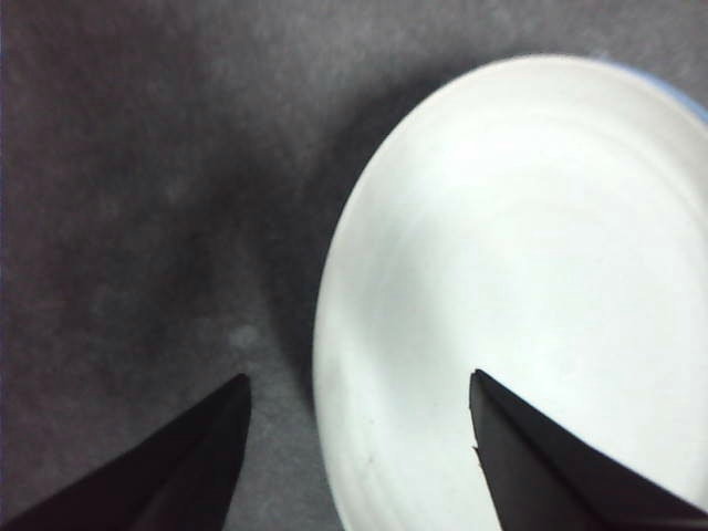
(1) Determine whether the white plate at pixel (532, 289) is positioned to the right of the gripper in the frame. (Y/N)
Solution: Y.
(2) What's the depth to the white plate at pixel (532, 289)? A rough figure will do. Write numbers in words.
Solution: Nineteen centimetres.
